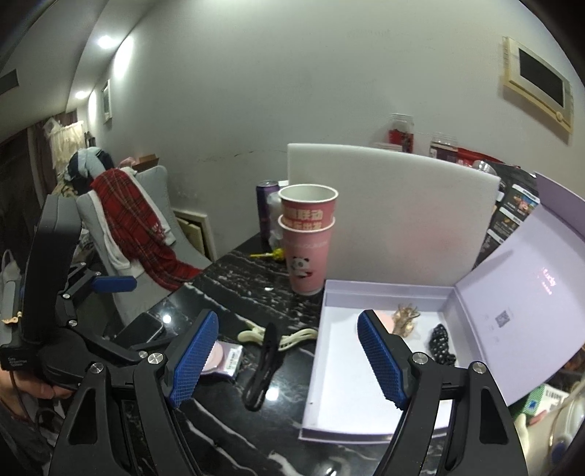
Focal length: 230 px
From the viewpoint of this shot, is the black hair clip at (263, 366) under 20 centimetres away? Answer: Nope.
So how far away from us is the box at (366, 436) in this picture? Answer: 14.9 centimetres.
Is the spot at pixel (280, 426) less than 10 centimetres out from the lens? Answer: Nope.
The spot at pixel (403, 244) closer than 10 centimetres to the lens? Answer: Nope.
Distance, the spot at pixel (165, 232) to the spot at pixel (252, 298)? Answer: 68.5 centimetres.
